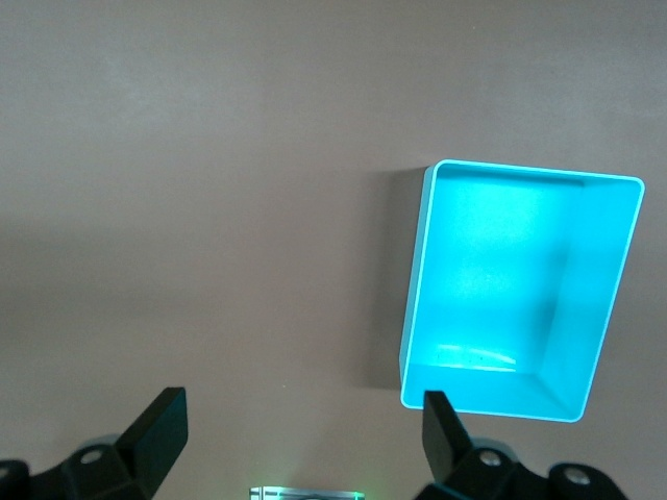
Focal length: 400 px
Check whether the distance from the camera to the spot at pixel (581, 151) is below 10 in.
No

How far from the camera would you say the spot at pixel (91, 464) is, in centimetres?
About 10 cm

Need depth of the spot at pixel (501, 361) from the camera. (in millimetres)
About 617 mm

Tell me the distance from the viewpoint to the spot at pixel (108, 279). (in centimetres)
About 60 cm

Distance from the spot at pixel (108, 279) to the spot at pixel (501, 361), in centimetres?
About 61 cm

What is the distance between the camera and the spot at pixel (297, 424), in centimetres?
About 65 cm

